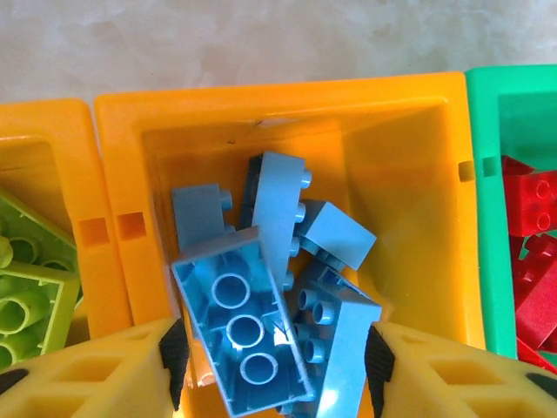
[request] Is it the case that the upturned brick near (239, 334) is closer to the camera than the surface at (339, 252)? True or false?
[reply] true
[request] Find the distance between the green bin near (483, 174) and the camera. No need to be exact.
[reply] The depth is 12 centimetres.
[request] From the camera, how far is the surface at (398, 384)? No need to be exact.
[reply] It's roughly 8 centimetres from the lens.
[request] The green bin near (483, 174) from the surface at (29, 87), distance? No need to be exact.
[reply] ~19 centimetres
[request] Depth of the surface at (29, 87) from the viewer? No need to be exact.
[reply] Roughly 15 centimetres from the viewpoint.
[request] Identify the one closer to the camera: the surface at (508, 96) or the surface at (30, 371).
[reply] Pretty sure it's the surface at (30, 371).
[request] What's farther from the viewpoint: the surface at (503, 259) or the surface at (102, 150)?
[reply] The surface at (503, 259) is farther.
